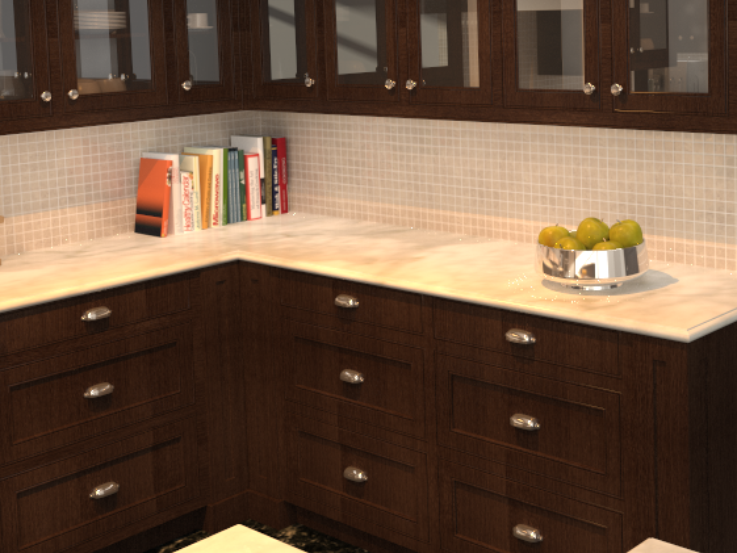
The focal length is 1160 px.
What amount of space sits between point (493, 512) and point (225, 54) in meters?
1.87

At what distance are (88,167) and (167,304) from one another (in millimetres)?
720

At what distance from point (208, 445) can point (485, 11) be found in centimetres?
168

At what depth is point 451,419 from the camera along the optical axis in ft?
11.0

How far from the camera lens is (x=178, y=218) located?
4.24m

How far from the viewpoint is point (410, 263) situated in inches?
141

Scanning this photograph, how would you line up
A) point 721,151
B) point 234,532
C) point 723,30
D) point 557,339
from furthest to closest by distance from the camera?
point 721,151 → point 557,339 → point 723,30 → point 234,532

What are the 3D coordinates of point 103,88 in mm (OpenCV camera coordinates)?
(-869, -616, 3830)

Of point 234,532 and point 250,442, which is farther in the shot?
point 250,442

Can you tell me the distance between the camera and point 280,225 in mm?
4336

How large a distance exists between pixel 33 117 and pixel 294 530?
1.57 metres

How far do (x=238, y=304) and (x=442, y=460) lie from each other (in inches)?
37.0

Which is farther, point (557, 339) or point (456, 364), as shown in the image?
point (456, 364)

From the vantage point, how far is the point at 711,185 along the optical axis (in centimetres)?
328

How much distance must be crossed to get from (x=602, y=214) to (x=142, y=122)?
1754 millimetres

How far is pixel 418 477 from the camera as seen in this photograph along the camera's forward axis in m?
3.49

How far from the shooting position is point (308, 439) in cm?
385

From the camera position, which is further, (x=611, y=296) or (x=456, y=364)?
(x=456, y=364)

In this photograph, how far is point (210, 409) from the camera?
392cm

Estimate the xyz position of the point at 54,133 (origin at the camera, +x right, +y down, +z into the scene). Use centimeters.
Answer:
(-108, -50, 406)

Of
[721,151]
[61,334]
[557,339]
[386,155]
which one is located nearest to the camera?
[557,339]

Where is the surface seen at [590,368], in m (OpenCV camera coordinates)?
(0.56, 0.23, 2.97)

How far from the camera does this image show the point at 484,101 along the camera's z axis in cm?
344
